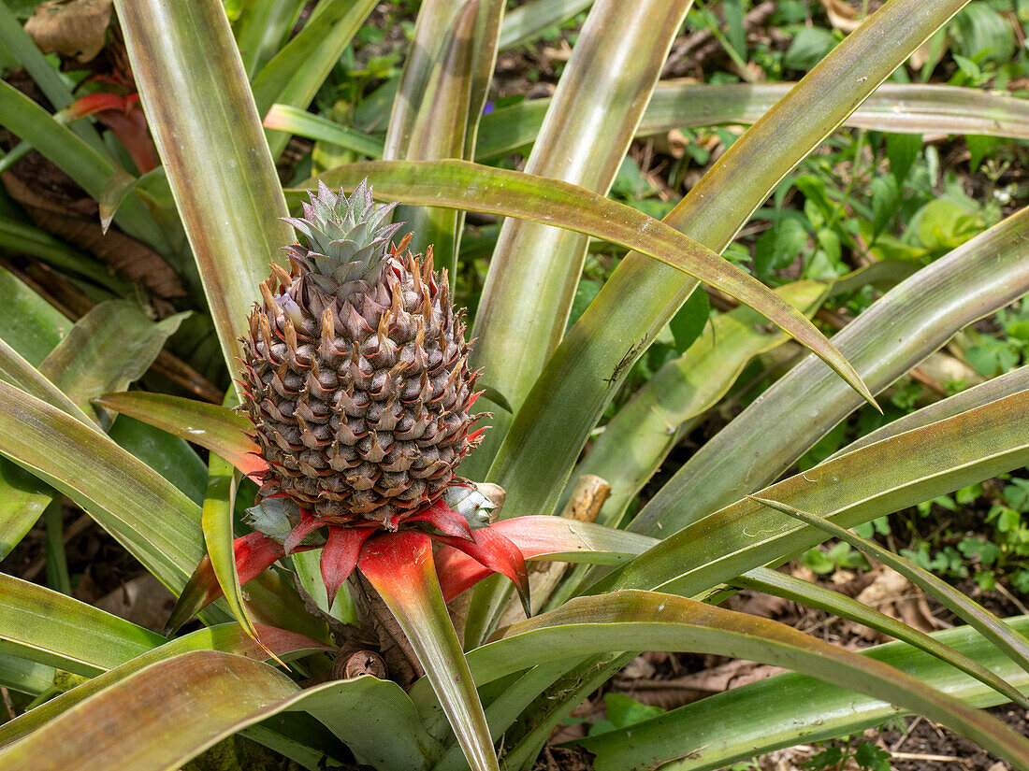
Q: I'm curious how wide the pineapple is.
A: roughly 4.2 inches
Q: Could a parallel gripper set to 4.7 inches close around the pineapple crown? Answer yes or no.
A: Yes
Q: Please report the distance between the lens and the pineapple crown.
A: Looks like 22.4 inches.
